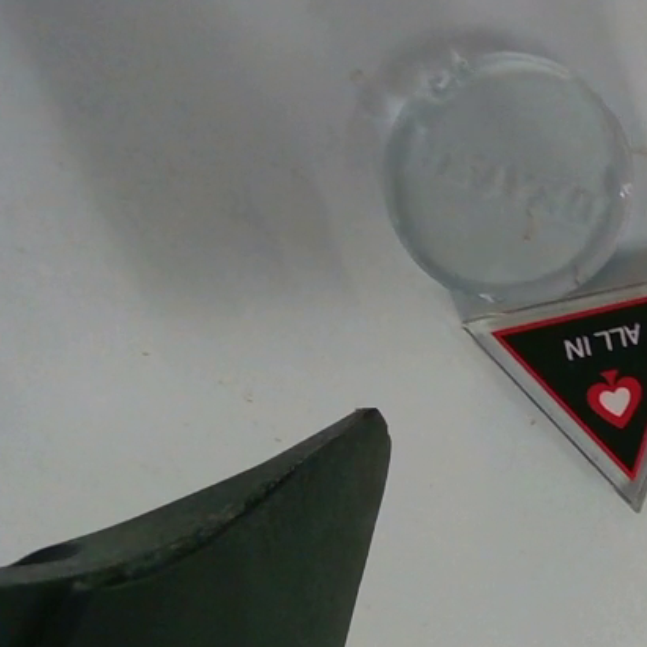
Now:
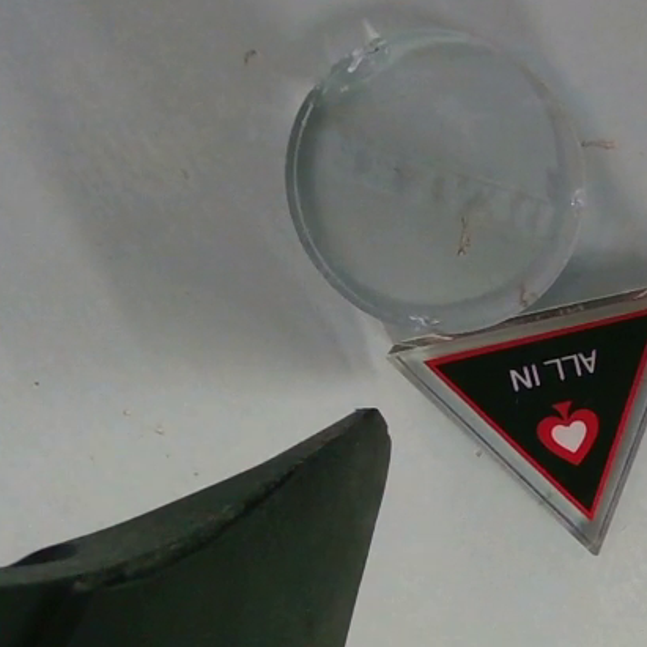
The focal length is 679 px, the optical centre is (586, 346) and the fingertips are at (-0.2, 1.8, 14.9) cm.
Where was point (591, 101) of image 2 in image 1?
[637, 116]
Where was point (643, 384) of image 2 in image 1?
out of view
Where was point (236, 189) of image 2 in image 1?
[338, 185]
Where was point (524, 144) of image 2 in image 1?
[582, 148]
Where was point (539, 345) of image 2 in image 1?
[590, 318]
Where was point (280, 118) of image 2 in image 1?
[380, 126]
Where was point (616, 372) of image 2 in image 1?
out of view
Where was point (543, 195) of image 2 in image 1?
[597, 192]
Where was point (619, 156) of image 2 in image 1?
out of view
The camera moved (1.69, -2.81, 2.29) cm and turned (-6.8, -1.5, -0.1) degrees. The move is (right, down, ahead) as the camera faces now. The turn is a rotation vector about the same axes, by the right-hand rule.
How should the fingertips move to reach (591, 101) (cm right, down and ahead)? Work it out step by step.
Same point in image 1: (637, 116)
Lens distortion: small
Without the rotation = (637, 116) rotated by (6.8, 1.5, 0.1) degrees = (658, 21)
Parallax in y = 21 - 101 = -80 px
Pixels from centre = 21 - 346 = -325 px
Depth = (focal length * move down - pixels from centre * move ahead) / parallax = (679 * (-2.81) - (-325) * 2.29) / (-80) = (-1907.99 - (-744.25)) / (-80) = -1163.74 / (-80) = 14.5 cm
Right of the camera = (x - centre x) * depth / focal length = (591 - 586) * 14.5 / 679 = 0.1 cm
Down from the camera = (y - centre y) * depth / focal length = (101 - 346) * 14.5 / 679 = -5.2 cm
Offset = (right, down, depth) - fingertips = (0.1, -5.2, 14.5) - (-0.2, 1.8, 14.9) = (0.3, -7.0, -0.4) cm
Between the fingers? no
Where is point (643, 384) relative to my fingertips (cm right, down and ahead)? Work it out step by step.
Same point in image 1: out of view, so can't triangulate
Estimated depth ~ 16.0 cm
Right of the camera = (x - centre x) * depth / focal length = (643 - 586) * 16.0 / 679 = 1.3 cm
Down from the camera = (y - centre y) * depth / focal length = (384 - 346) * 16.0 / 679 = 0.9 cm
Offset = (right, down, depth) - fingertips = (1.3, 0.9, 16.0) - (-0.2, 1.8, 14.9) = (1.5, -0.9, 1.1) cm
Between the fingers? maybe
